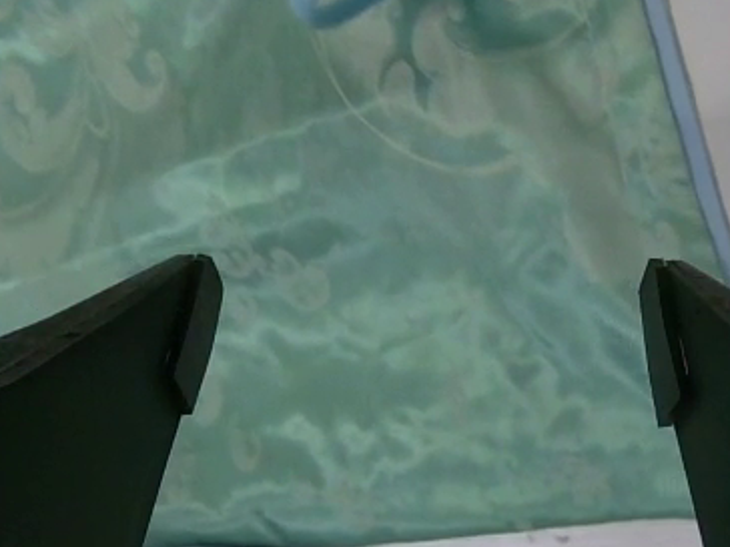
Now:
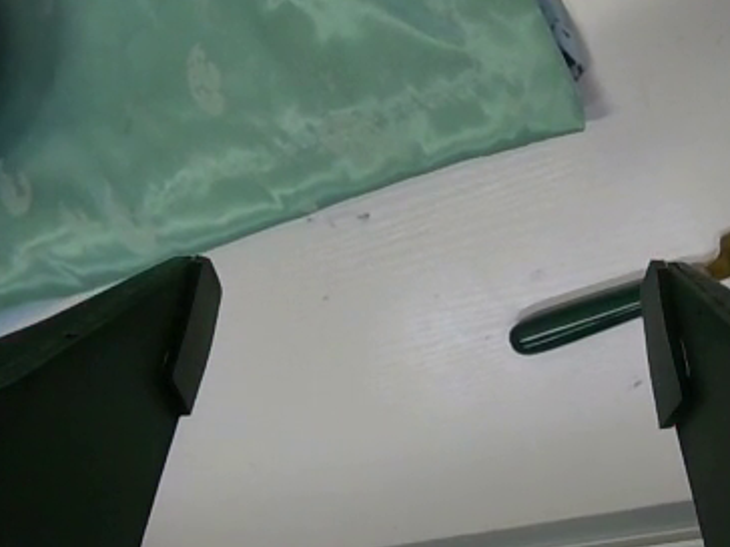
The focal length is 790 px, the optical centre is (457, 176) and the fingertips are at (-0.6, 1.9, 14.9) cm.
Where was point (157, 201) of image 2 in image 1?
[380, 484]
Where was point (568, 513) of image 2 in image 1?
out of view
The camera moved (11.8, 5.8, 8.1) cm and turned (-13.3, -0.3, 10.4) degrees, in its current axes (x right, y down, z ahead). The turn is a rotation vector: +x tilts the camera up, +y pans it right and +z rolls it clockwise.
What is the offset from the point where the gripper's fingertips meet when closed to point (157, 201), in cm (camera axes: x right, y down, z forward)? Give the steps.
In image 1: (380, 484)
Lens distortion: small
Corrected for the turn = (380, 484) rotated by (13.3, 0.3, -10.4) degrees = (426, 296)
Disparity in x = 426 - 157 = 269 px
Pixels from centre = 426 - 457 = -31 px
Depth = (focal length * move right - pixels from centre * move ahead) / disparity = (790 * 11.8 - (-31) * 8.1) / 269 = (9322 - (-251.1)) / 269 = 9573.1 / 269 = 35.6 cm
Right of the camera = (x - centre x) * depth / focal length = (157 - 457) * 35.6 / 790 = -13.5 cm
Down from the camera = (y - centre y) * depth / focal length = (201 - 176) * 35.6 / 790 = 1.1 cm
From the fingertips = (right, down, depth) - fingertips = (-13.5, 1.1, 35.6) - (-0.6, 1.9, 14.9) = (-12.9, -0.8, 20.7) cm
Between the fingers? no
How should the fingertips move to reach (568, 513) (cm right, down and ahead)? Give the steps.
In image 1: out of view, so can't triangulate
Estimated depth ~ 35.8 cm
Right of the camera = (x - centre x) * depth / focal length = (568 - 457) * 35.8 / 790 = 5.0 cm
Down from the camera = (y - centre y) * depth / focal length = (513 - 176) * 35.8 / 790 = 15.3 cm
From the fingertips = (right, down, depth) - fingertips = (5.0, 15.3, 35.8) - (-0.6, 1.9, 14.9) = (5.6, 13.4, 20.9) cm
Between the fingers? no
